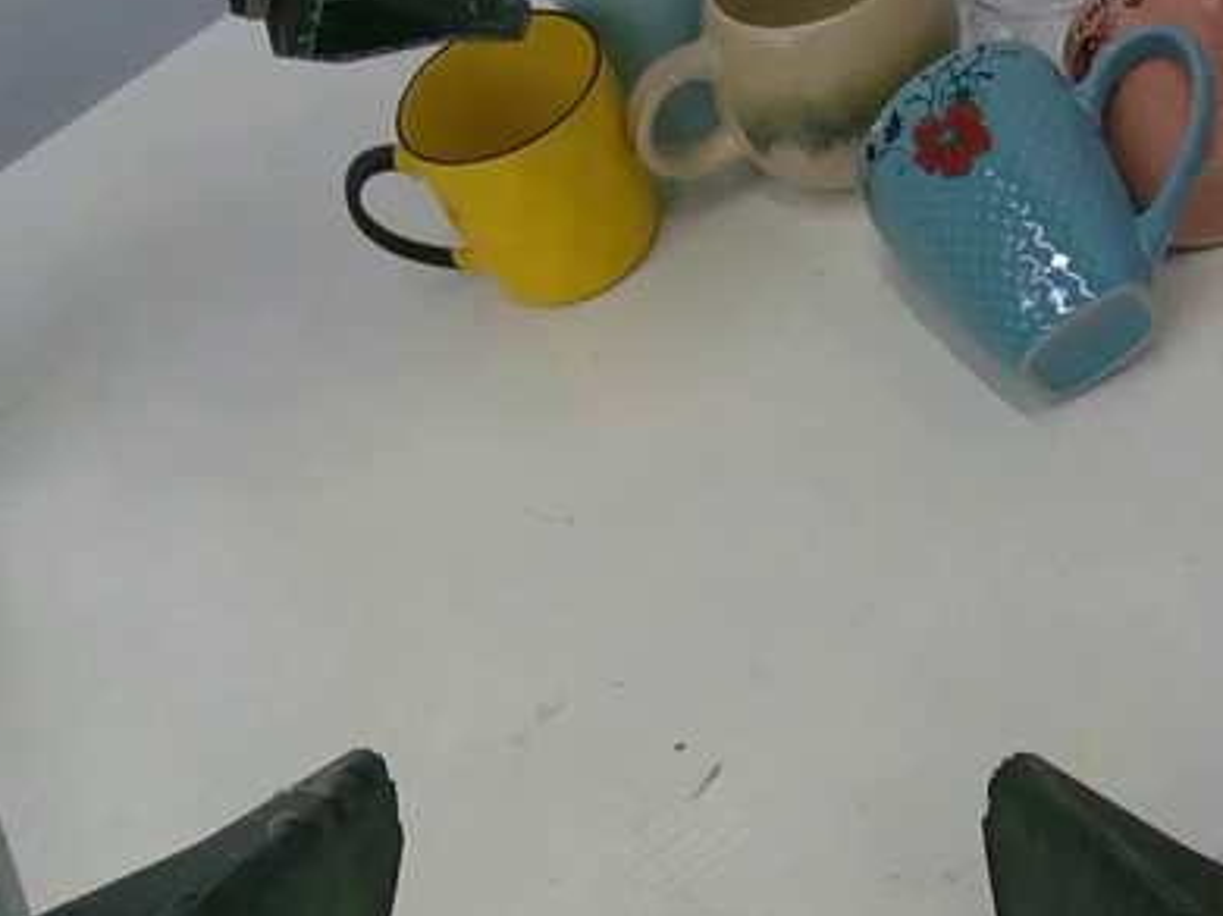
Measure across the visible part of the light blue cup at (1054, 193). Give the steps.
Actual size: about 10.6 cm
Edges: (869, 139), (1170, 228)
Size in pixels = sqrt((1170 - 869)^2 + (228 - 139)^2) = 314 px
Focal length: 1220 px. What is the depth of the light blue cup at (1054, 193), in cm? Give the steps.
Distance from the camera = focal length * actual size / size in pixels = 1220 * 10.6 / 314 = 41.2 cm
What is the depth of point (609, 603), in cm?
45.0
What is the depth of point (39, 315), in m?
0.64
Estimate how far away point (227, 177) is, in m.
0.65
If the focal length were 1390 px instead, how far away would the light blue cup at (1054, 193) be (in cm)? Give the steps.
Distance from the camera = focal length * actual size / size in pixels = 1390 * 10.6 / 314 = 46.9 cm
